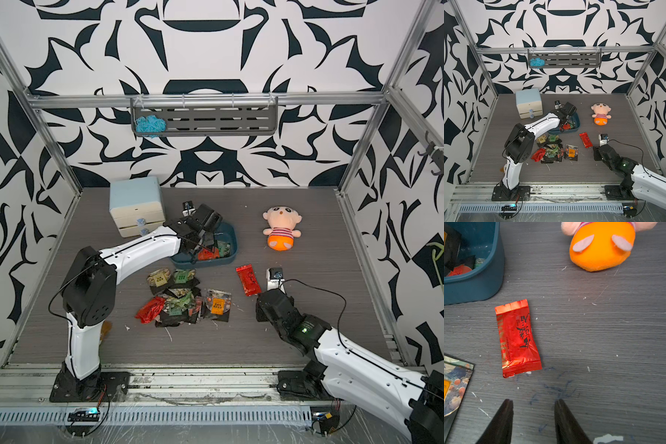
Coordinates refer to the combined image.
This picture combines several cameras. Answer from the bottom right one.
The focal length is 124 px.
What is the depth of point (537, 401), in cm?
15.6
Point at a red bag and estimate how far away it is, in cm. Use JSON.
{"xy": [517, 337], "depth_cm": 17.7}
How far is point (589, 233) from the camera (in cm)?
17.4
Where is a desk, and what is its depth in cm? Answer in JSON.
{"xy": [633, 337], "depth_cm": 16.9}
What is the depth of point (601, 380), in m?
0.155
